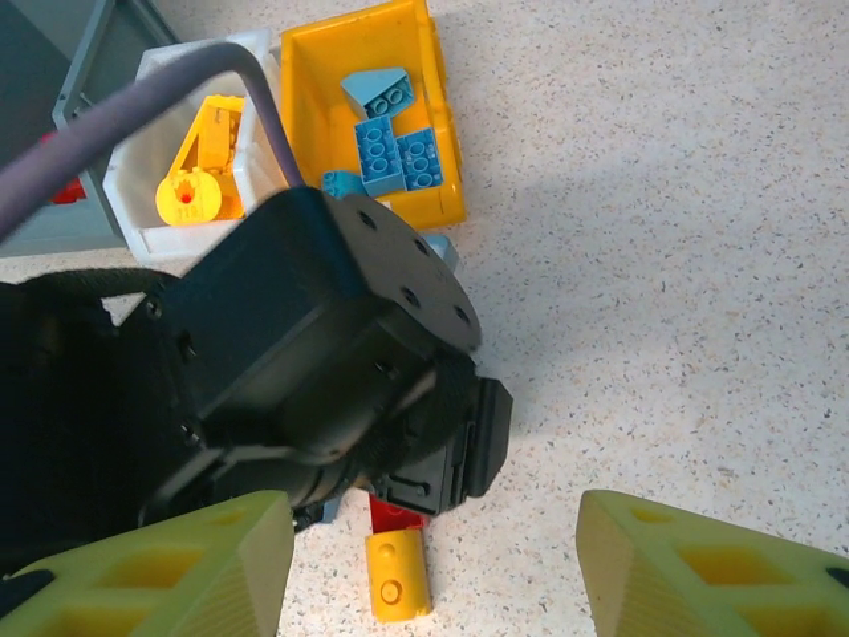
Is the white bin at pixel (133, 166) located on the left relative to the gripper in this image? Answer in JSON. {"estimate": true}
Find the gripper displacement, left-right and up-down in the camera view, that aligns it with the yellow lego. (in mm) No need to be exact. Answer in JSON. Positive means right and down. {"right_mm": -17, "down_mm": 186}
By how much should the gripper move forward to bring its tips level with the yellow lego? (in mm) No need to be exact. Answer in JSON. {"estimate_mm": 133}
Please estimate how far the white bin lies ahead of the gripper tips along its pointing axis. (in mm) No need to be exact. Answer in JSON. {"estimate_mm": 356}
